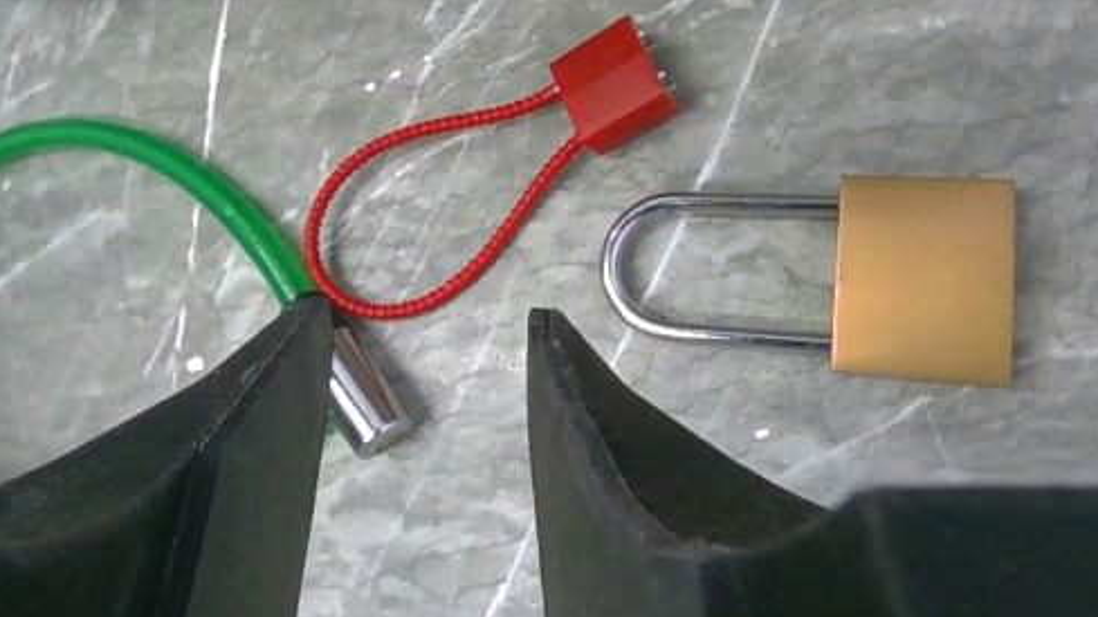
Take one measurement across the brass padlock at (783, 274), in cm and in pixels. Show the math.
Actual size ≈ 11.2 cm
Opposite edges: (602, 268), (1012, 283)
Size in pixels = √((1012 - 602)² + (283 - 268)²) = 410 px
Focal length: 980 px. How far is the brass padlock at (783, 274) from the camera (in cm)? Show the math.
Distance = focal length · actual size / size in pixels = 980 · 11.2 / 410 = 26.8 cm
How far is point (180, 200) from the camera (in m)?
0.38
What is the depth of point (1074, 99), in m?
0.27
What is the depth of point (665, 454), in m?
0.09
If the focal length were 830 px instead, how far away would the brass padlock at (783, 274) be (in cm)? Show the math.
Distance = focal length · actual size / size in pixels = 830 · 11.2 / 410 = 22.7 cm
